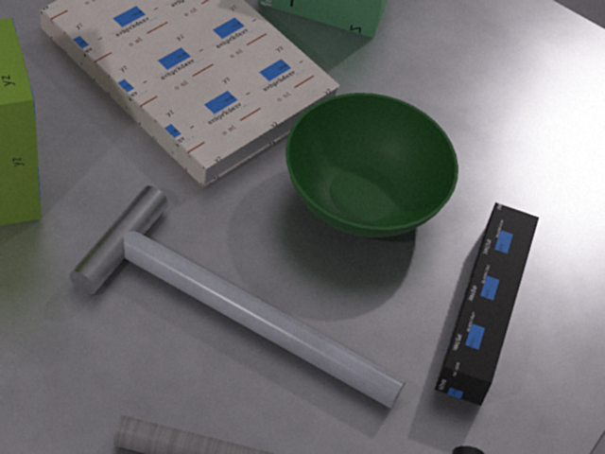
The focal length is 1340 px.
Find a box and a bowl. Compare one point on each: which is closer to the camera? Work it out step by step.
Box: pixel (487, 305), depth ≈ 112.4 cm
Bowl: pixel (371, 164), depth ≈ 124.3 cm
Compare the depths: 112.4 < 124.3
Closer to the camera: box
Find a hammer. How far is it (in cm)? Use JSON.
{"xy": [222, 297], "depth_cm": 111.4}
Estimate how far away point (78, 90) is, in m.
1.258
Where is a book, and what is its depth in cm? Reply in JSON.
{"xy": [193, 74], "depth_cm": 125.2}
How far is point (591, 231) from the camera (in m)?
1.234
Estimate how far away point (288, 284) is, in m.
1.158
